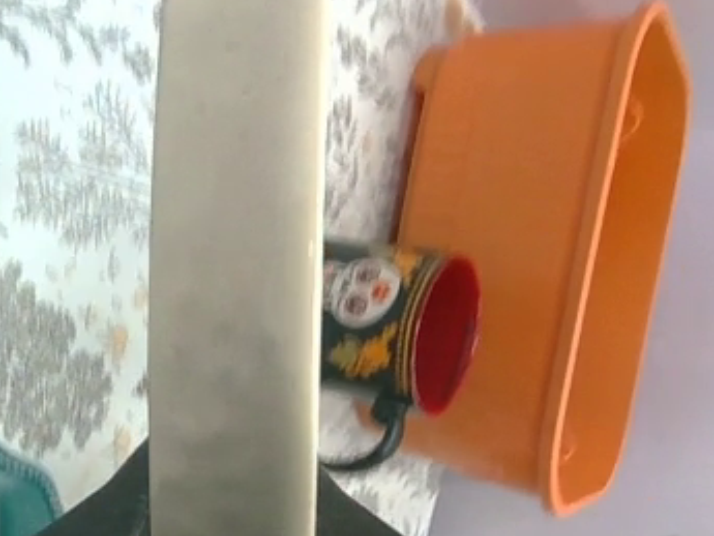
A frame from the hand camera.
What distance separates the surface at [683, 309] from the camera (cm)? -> It's roughly 87.3 centimeters from the lens.
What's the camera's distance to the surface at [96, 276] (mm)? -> Somewhere near 393 millimeters.
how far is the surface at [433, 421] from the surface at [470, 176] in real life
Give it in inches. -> Just about 7.3 inches.
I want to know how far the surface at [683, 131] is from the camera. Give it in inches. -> Roughly 31.6 inches.
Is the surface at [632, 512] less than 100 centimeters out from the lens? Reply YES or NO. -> YES
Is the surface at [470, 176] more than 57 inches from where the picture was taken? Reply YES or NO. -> NO
